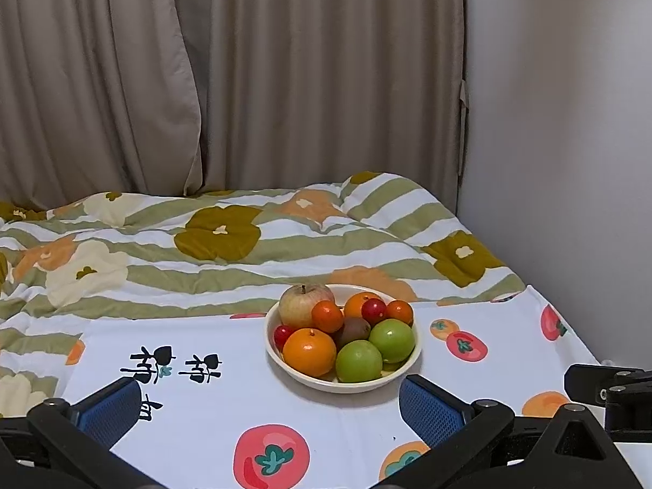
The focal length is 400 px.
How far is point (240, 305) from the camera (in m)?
0.908
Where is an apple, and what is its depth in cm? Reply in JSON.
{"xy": [390, 336], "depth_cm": 45.2}
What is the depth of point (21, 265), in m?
1.067
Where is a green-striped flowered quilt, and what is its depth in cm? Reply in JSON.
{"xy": [16, 282], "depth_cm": 100.4}
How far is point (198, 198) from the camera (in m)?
1.325
